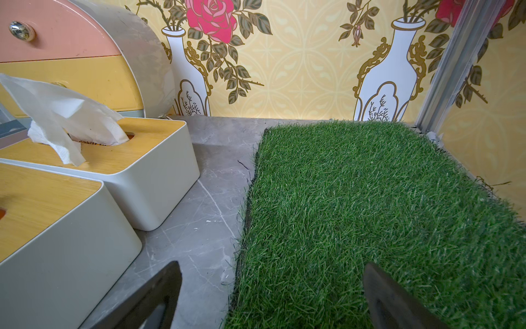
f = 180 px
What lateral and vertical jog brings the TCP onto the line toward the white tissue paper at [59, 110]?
Left: 213 millimeters, up: 51 millimeters.
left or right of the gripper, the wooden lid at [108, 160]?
Left.
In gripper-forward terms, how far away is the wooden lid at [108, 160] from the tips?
128 millimeters.
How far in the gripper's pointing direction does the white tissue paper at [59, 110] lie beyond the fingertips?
125 millimeters.
